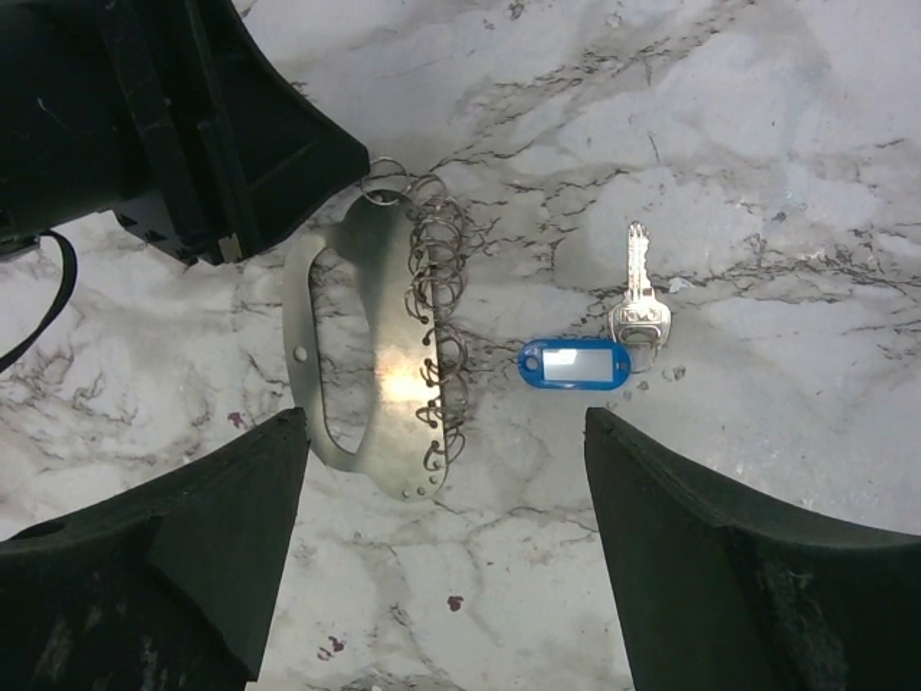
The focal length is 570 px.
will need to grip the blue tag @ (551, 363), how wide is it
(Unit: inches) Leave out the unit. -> 0.9
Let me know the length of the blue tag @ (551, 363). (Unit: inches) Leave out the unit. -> 1.9
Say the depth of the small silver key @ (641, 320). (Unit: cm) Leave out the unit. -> 23.7
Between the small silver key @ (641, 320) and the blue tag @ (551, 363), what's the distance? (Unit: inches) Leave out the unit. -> 1.7
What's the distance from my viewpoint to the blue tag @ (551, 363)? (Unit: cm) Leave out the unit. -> 24.9
